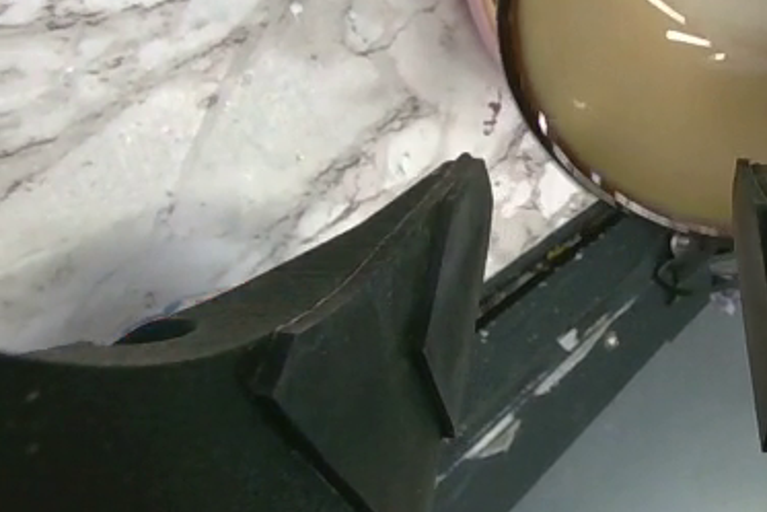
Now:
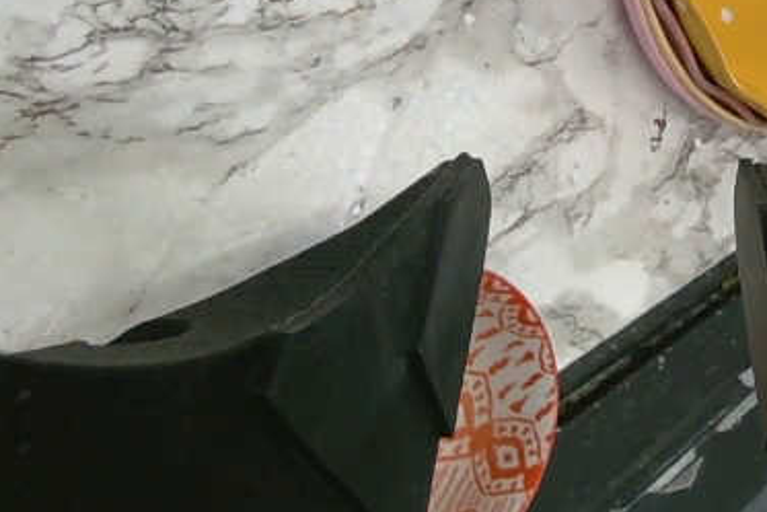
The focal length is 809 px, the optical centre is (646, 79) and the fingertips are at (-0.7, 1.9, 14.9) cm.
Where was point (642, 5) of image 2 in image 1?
out of view
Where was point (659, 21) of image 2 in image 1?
[499, 14]
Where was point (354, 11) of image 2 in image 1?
[164, 4]
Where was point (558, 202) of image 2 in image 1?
[386, 191]
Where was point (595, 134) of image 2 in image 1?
[427, 122]
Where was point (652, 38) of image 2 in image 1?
[491, 24]
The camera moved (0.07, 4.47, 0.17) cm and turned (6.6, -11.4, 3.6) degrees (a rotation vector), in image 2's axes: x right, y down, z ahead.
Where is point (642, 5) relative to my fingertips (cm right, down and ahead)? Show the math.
Match in image 1: out of view, so can't triangulate
Depth by eye ≈ 39.3 cm
Right of the camera = (x - centre x) × depth / focal length = (642 - 646) × 39.3 / 809 = -0.2 cm
Down from the camera = (y - centre y) × depth / focal length = (5 - 79) × 39.3 / 809 = -3.6 cm
From the fingertips = (right, down, depth) - fingertips = (-0.2, -3.6, 39.3) - (-0.7, 1.9, 14.9) = (0.5, -5.5, 24.4) cm
Would closing now pinch that exact spot? no
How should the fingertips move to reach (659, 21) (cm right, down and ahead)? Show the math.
Match in image 1: (499, 14)
Lens distortion: small
With the camera's turn undone = (499, 14) rotated by (-6.6, 11.4, -3.6) degrees = (661, 112)
Parallax in y = 112 - 21 = 91 px
Pixels from centre = 112 - 79 = 33 px
Depth = (focal length × move down - pixels from centre × move ahead) / parallax = (809 × 4.47 - 33 × 0.17) / 91 = (3616.23 - 5.61) / 91 = 3610.62 / 91 = 39.7 cm
Right of the camera = (x - centre x) × depth / focal length = (659 - 646) × 39.7 / 809 = 0.6 cm
Down from the camera = (y - centre y) × depth / focal length = (21 - 79) × 39.7 / 809 = -2.8 cm
From the fingertips = (right, down, depth) - fingertips = (0.6, -2.8, 39.7) - (-0.7, 1.9, 14.9) = (1.3, -4.7, 24.8) cm
Would closing now pinch that exact spot? no
